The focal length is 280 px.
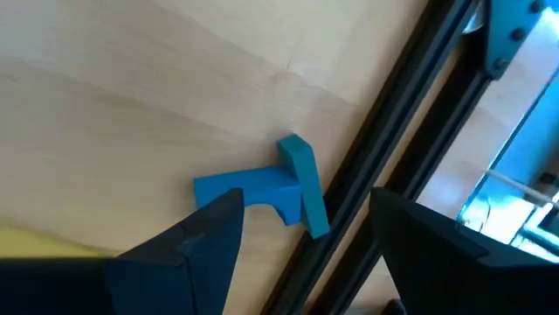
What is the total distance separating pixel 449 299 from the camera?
6.4 cm

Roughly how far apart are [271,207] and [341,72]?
0.11 m

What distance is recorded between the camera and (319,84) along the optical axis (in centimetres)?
18.3

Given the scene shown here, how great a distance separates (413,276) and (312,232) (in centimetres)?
12.6

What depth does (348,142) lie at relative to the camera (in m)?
0.21

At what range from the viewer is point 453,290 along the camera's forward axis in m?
0.06

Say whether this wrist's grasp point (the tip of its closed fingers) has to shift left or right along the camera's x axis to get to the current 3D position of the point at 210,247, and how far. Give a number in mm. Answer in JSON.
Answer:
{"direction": "left", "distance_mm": 27}

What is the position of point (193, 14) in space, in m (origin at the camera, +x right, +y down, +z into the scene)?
(-0.043, -0.071, 0.142)

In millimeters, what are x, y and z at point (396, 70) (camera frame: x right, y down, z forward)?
(84, -59, 198)

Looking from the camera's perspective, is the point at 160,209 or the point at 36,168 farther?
the point at 160,209

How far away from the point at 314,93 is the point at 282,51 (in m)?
0.04

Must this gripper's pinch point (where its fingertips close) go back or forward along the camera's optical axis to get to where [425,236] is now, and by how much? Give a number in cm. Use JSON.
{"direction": "back", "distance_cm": 3.7}

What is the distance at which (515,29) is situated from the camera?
0.20 metres

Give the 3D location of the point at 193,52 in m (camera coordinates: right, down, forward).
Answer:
(-0.045, -0.054, 0.149)

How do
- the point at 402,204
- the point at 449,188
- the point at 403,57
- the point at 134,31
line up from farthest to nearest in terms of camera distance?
the point at 449,188 → the point at 403,57 → the point at 134,31 → the point at 402,204

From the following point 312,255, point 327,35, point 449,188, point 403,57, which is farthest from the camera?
point 449,188

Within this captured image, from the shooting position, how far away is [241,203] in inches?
3.81

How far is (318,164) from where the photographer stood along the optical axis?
20.8 centimetres

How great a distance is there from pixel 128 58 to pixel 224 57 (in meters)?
0.05

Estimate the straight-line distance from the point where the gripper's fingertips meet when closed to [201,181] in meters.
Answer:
0.09

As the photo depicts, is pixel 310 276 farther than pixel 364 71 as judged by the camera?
Yes

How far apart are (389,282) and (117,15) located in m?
0.34

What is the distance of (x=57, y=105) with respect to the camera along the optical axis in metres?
0.14

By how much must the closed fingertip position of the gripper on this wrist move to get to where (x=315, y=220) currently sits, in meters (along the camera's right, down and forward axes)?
(0.016, 0.028, 0.091)

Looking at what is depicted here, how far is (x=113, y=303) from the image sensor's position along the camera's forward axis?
36 millimetres

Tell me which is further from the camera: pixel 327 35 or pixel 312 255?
pixel 312 255
